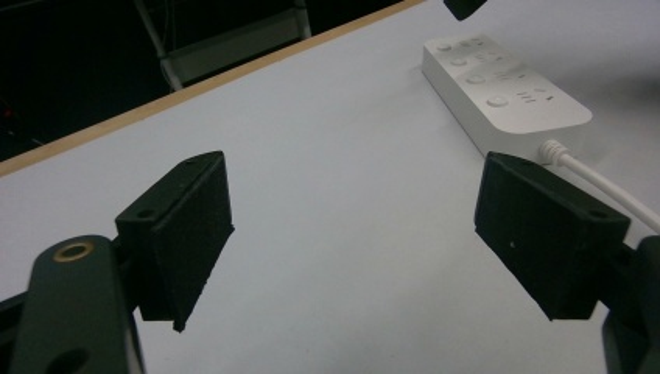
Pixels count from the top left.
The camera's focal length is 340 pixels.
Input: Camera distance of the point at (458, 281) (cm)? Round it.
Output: 18 centimeters.
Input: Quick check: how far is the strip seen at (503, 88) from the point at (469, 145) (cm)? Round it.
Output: 5 centimeters.
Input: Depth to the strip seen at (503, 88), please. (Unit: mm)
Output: 271 millimeters.
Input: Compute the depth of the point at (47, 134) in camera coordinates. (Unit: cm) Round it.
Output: 144 centimeters.
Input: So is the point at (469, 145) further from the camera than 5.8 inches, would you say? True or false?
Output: True.
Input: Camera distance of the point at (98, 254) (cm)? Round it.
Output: 7 centimeters.
